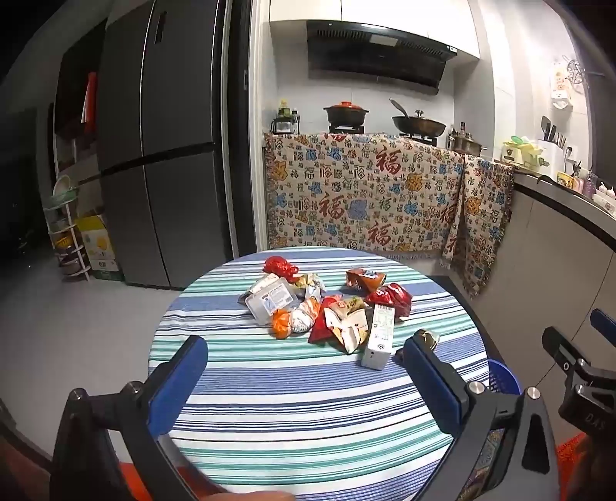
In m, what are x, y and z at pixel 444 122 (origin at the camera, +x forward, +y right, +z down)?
(1.233, 0.996, -1.027)

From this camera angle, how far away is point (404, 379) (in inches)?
12.54

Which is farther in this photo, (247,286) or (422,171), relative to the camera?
(422,171)

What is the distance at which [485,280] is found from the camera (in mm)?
849

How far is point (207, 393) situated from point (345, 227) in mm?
942

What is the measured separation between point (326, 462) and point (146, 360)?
3.416 feet

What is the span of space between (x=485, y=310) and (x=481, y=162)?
0.693 metres

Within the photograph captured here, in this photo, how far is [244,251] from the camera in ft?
3.645

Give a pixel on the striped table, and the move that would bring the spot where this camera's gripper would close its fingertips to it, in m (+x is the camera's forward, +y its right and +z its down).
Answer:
(293, 424), offset (0.129, -0.014, 0.170)

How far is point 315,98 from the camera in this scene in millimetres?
1241

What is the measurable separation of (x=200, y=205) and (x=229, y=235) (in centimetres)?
20.4

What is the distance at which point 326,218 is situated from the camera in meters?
1.071

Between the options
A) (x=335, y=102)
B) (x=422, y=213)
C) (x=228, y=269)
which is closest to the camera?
(x=228, y=269)

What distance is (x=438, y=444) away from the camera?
0.692 feet

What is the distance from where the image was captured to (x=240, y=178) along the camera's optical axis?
0.933 metres

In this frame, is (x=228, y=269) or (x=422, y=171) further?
(x=422, y=171)

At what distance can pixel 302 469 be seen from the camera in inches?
7.93

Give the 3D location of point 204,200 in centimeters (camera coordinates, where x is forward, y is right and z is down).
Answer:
(99.2, -45.7, -30.4)
